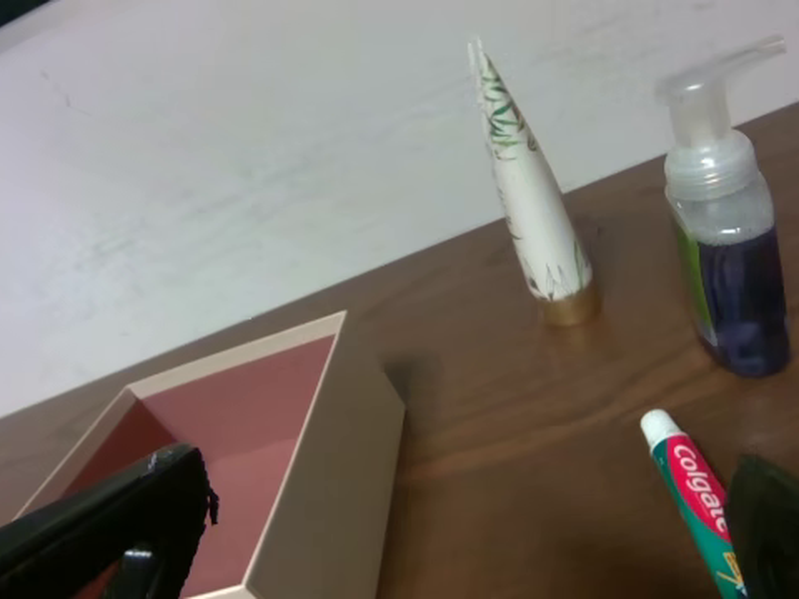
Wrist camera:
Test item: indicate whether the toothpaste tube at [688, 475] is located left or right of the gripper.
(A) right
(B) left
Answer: A
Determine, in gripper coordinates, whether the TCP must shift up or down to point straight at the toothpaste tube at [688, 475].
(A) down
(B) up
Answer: A
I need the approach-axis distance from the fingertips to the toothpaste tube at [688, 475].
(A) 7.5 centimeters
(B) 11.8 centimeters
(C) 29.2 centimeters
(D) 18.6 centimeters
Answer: B
